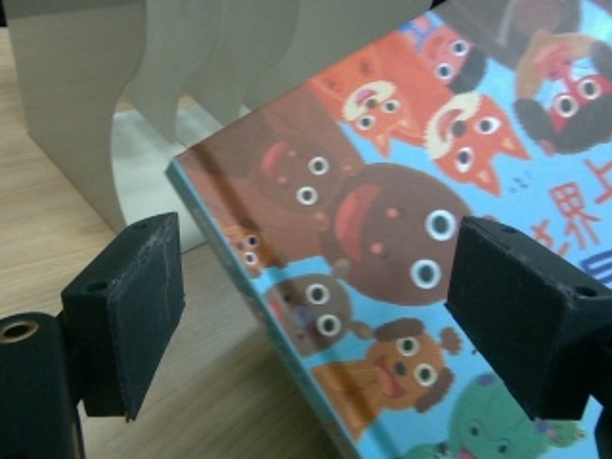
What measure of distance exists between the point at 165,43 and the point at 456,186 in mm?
189

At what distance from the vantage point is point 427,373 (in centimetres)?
12.0

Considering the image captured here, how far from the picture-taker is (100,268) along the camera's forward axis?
6.8cm

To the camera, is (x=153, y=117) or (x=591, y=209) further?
(x=153, y=117)

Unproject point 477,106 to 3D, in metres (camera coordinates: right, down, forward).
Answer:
(0.054, -0.039, 0.136)

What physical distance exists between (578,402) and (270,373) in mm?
139

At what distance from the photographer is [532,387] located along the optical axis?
7.5cm

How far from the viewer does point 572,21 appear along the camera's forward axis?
148 mm

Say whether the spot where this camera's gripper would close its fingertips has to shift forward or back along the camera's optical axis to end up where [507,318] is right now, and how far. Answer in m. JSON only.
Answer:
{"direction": "back", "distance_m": 0.033}

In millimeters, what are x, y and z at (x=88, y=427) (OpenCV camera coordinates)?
(-86, 79, 159)

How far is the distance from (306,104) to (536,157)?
0.075m

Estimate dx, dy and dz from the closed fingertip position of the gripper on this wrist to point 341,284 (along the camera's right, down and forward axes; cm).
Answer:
(0.8, 0.8, 0.6)

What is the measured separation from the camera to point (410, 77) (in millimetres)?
133

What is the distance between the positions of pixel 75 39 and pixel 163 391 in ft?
0.500

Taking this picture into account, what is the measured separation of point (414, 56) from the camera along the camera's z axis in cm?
13.4

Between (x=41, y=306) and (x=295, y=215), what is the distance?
142mm

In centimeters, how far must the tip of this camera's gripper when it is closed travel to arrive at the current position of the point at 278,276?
1.2

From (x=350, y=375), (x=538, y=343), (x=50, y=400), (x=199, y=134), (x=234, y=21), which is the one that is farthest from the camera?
(x=199, y=134)

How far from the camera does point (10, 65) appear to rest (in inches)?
11.98

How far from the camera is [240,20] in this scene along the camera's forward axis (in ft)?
0.837

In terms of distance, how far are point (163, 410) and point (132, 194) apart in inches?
5.41

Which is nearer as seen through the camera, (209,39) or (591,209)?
(591,209)

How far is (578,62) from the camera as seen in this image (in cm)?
14.5

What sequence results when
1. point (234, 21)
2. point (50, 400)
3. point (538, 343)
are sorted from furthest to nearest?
point (234, 21), point (538, 343), point (50, 400)

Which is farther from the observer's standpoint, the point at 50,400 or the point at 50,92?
the point at 50,92

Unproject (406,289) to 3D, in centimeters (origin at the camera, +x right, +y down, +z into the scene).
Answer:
(2.9, 1.7, 12.2)

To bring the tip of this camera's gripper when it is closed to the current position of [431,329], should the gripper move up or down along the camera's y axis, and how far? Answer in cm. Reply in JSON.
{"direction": "down", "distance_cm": 2.1}
